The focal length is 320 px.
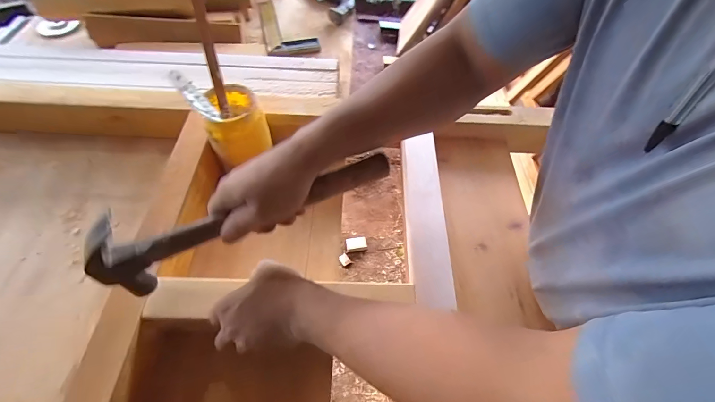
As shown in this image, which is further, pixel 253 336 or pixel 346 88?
pixel 346 88

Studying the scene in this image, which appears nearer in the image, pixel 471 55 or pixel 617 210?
pixel 617 210

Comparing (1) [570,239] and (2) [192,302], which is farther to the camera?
(2) [192,302]

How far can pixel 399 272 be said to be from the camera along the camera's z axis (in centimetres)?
138.8

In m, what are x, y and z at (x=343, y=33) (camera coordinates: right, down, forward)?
(-0.038, -0.434, 0.840)

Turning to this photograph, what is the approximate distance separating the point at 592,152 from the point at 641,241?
93mm

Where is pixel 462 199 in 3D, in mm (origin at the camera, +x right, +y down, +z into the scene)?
(172, -3, 534)

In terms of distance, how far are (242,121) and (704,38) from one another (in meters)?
0.46

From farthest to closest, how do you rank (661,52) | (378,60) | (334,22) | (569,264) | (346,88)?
(378,60) > (334,22) > (346,88) > (569,264) > (661,52)

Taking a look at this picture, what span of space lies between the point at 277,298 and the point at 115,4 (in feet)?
2.46

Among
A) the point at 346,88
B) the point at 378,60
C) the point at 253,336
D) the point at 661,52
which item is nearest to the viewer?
the point at 661,52

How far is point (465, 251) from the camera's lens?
1.588ft

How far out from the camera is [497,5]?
0.29 meters

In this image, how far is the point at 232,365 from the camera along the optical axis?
1.417 feet

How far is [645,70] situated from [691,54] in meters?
0.03

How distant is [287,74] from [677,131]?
616 millimetres

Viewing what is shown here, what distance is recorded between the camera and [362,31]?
220.8 centimetres

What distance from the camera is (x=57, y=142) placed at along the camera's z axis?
0.58 meters

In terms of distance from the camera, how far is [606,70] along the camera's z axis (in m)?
0.24

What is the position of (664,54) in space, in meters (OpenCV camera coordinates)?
(0.186, -0.089, 0.197)

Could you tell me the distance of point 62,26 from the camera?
740 millimetres

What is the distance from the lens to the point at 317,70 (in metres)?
0.67

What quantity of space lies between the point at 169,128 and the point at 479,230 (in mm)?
579
